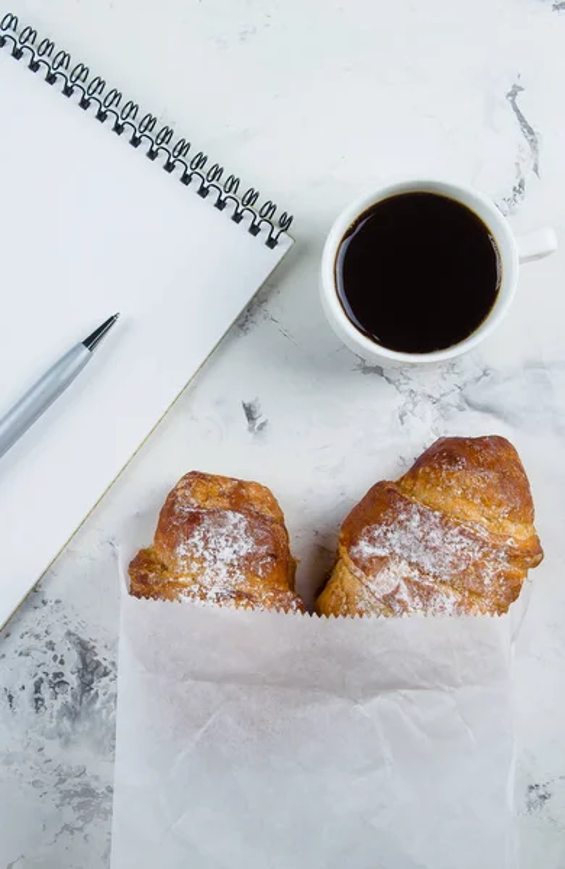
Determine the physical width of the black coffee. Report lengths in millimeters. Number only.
73

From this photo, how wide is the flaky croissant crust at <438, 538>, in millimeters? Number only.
69

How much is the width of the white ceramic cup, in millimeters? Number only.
82

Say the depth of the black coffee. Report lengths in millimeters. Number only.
720

